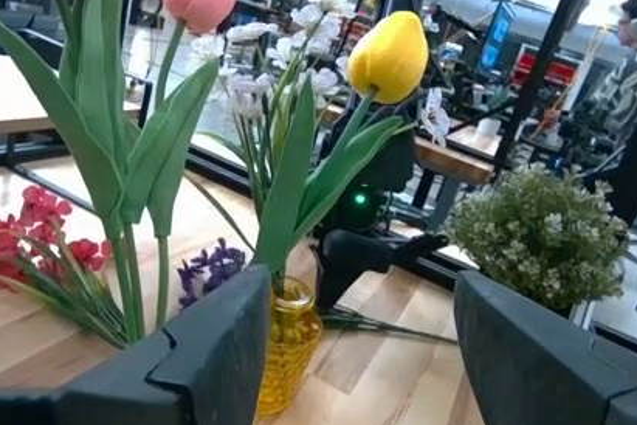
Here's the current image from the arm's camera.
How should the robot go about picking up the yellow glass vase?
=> Grip it gently around the body and keep it upright so the stems don't tip it over.
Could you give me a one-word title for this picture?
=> Flowers
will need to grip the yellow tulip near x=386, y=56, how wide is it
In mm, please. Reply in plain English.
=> The yellow tulip near x=386, y=56 is roughly 39 mm across.
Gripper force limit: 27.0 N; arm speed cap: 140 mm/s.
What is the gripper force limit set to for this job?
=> 27.0 N
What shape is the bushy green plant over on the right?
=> Roughly round, like a dome
